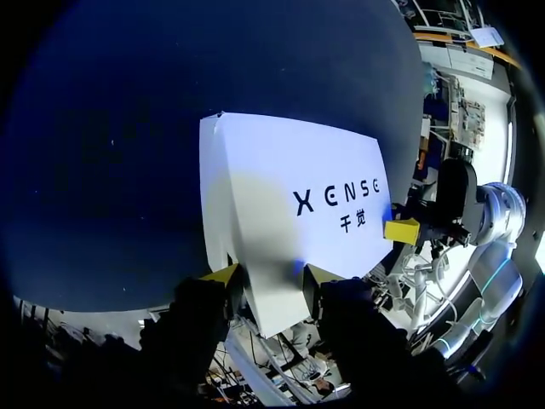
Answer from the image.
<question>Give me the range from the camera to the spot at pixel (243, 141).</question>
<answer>about 9cm</answer>
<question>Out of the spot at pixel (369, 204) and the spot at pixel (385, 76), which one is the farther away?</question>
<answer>the spot at pixel (385, 76)</answer>
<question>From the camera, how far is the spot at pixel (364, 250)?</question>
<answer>about 16cm</answer>
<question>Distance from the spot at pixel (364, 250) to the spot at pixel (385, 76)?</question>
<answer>about 31cm</answer>
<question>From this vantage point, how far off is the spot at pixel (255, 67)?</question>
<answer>about 12cm</answer>
